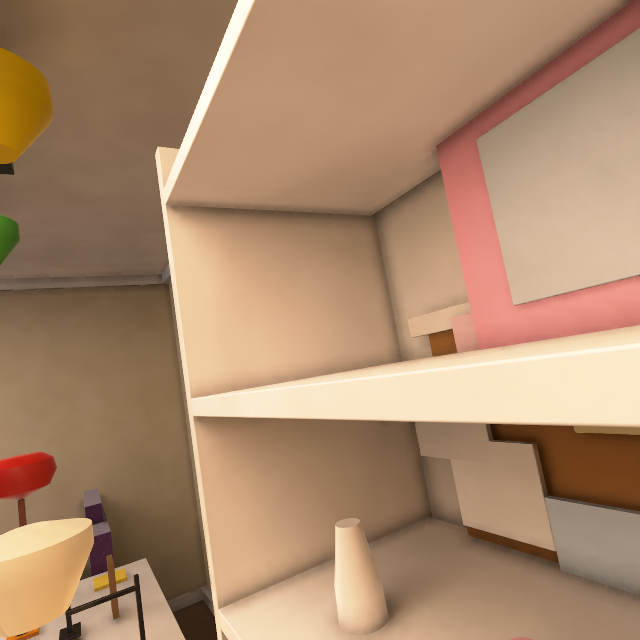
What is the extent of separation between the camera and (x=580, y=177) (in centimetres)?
52.4

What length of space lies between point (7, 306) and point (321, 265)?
3.025m

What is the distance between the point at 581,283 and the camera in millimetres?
533

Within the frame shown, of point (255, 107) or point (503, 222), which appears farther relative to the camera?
point (503, 222)

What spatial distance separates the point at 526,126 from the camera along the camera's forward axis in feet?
1.894

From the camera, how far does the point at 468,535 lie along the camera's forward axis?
80.3 centimetres

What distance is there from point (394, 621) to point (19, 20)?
5.078 feet

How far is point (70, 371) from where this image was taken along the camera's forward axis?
310.6 centimetres

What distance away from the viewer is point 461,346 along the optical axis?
0.759 meters

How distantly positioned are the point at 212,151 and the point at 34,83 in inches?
26.40

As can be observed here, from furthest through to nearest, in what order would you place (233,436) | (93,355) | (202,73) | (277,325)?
(93,355) → (202,73) → (277,325) → (233,436)

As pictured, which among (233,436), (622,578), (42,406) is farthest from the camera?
(42,406)

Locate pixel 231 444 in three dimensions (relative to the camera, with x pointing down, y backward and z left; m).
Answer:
(0.219, -0.749, 0.156)

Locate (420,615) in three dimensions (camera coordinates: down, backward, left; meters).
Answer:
(0.403, -0.582, -0.137)

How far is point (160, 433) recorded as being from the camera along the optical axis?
3324 mm

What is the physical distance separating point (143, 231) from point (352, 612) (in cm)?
247.4

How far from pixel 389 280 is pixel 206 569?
3.202 metres

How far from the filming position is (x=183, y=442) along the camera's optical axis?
11.136 feet

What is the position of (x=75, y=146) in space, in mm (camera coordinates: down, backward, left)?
(-669, -1643, 942)

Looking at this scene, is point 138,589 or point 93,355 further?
point 93,355

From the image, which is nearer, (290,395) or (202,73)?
(290,395)

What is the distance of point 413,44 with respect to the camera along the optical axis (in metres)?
0.477

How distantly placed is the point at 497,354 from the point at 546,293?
1.119 ft
